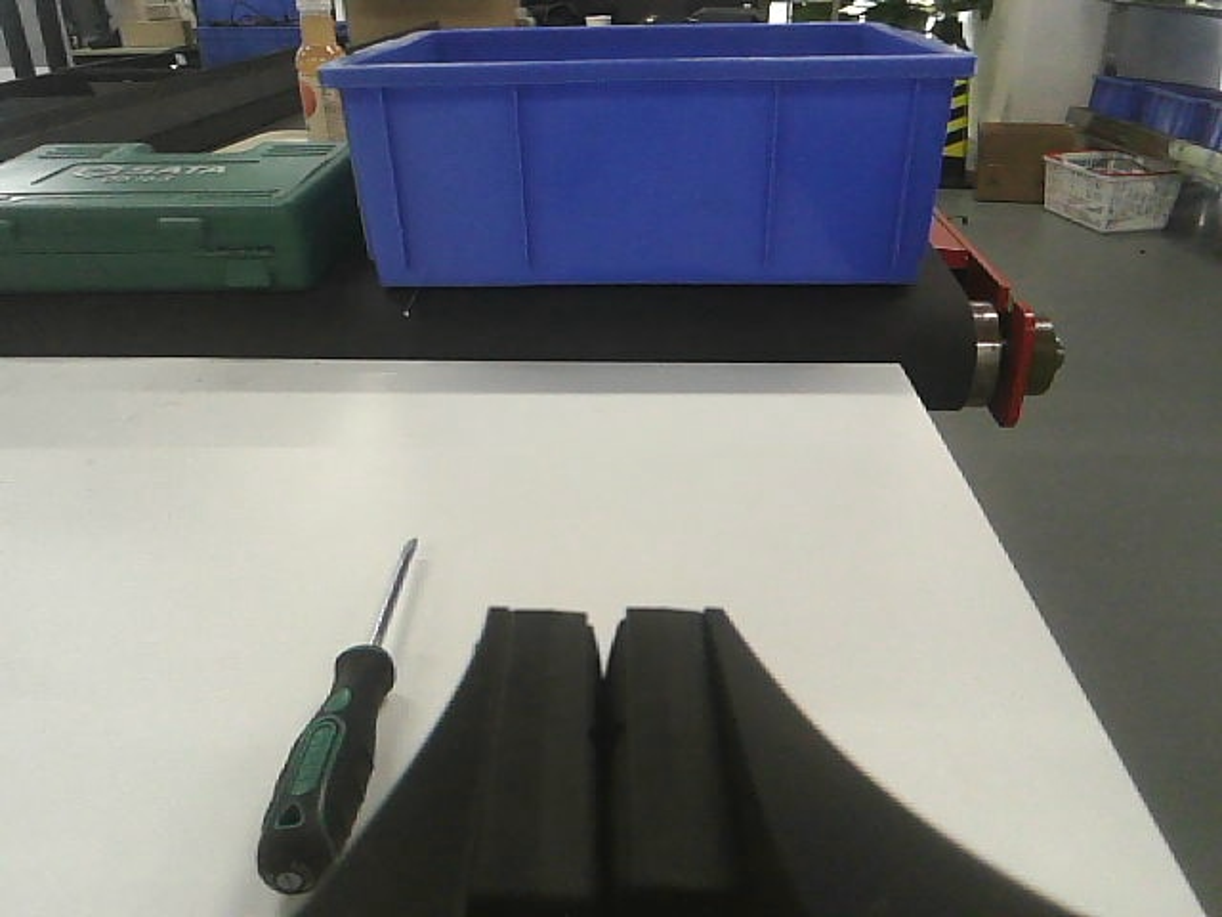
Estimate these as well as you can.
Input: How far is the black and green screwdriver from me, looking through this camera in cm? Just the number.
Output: 32.1
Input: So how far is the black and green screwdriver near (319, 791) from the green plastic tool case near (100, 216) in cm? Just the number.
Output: 60.9
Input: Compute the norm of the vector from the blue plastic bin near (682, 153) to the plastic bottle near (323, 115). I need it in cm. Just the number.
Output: 65.7
